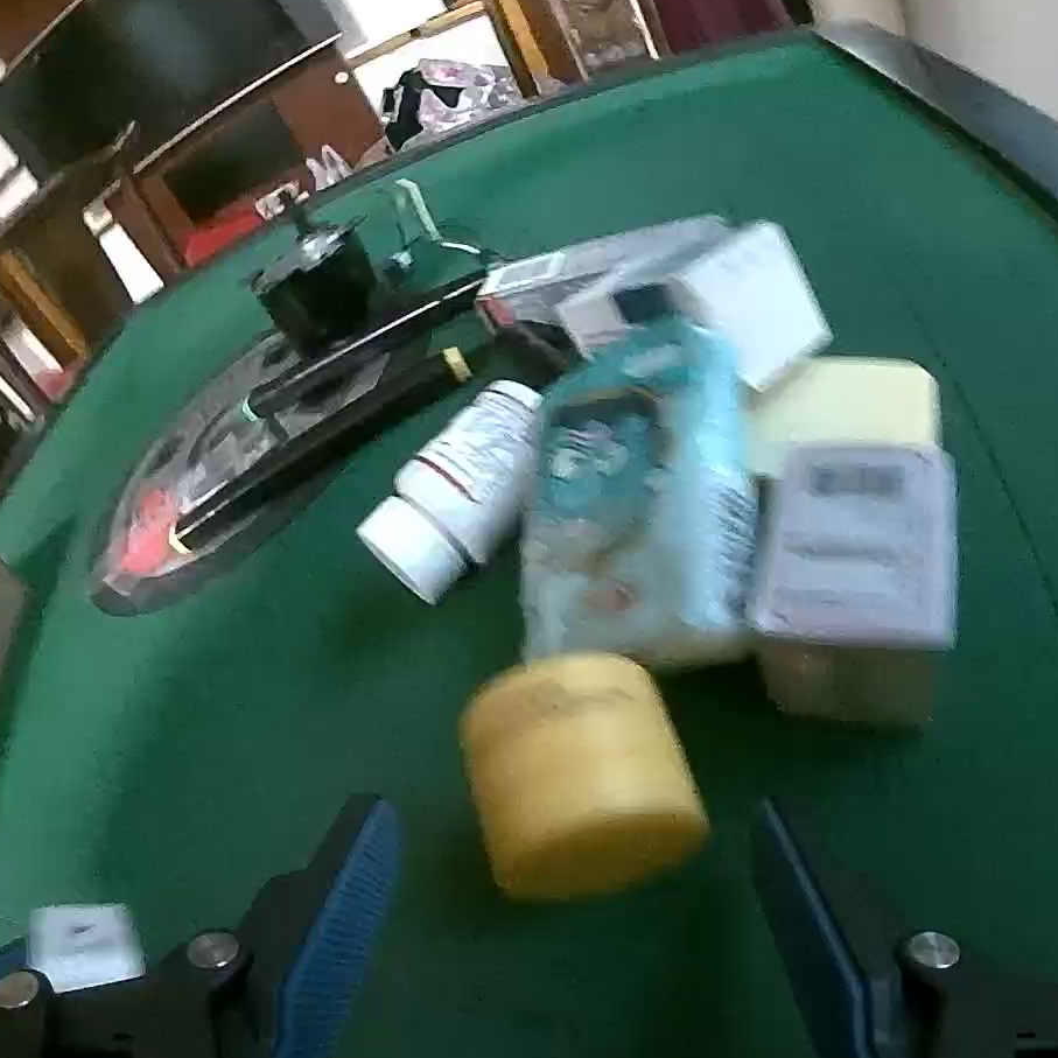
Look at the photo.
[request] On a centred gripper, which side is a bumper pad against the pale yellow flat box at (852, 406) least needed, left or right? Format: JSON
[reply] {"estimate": "left"}
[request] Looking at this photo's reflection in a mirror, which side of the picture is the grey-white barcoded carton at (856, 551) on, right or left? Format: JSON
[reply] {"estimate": "left"}
